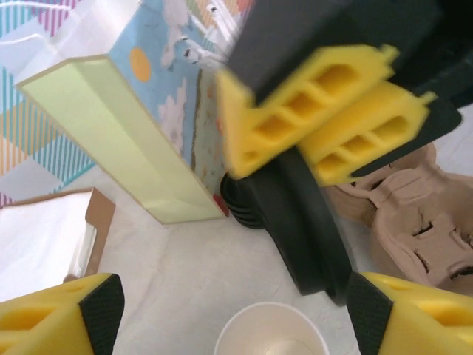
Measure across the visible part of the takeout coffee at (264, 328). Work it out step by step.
Actual size ≈ 7.2 cm
Opposite edges: (223, 328), (316, 328)
Apparent size = 316 - 223 = 93 px
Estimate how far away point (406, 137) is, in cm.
9.6
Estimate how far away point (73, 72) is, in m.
0.25
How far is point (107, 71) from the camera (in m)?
0.24
